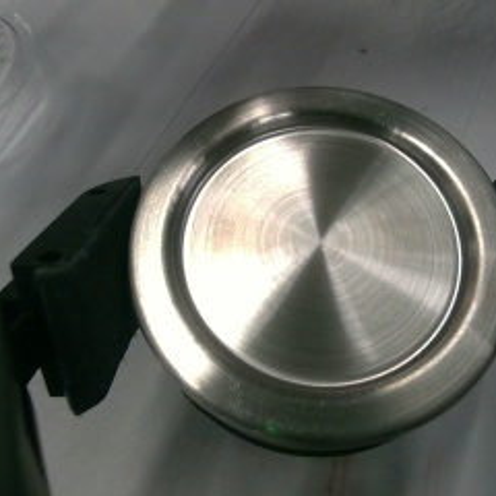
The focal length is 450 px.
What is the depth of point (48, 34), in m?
0.17
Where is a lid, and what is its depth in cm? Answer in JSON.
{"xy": [321, 244], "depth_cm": 8.4}
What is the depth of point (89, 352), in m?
0.08
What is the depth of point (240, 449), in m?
0.11
